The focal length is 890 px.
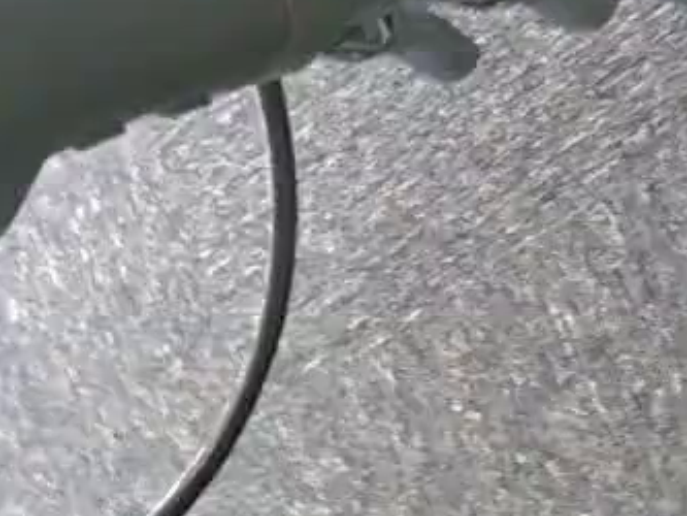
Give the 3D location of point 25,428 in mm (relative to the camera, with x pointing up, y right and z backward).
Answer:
(-106, -192, -605)

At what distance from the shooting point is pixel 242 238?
0.548 meters

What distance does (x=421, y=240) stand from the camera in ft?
1.611

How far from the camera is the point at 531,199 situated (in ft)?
1.518

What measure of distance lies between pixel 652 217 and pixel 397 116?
0.158 meters

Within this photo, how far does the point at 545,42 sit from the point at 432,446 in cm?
22.6

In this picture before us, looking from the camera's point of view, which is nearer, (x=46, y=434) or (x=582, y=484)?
(x=582, y=484)

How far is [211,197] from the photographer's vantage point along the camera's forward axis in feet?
1.844

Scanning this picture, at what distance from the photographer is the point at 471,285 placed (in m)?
0.473

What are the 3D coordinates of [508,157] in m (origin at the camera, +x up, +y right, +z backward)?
(0.054, 0.089, -0.471)

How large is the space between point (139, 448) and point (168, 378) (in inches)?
1.76

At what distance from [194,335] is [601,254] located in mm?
249

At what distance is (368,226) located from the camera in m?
0.508

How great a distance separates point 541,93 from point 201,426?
0.273 m

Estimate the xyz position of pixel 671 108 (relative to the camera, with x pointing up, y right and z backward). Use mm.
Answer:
(77, 167, -431)

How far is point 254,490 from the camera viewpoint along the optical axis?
521mm

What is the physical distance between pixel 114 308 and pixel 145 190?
0.075 meters

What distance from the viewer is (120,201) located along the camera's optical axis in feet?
1.949

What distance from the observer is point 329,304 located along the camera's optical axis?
1.687ft
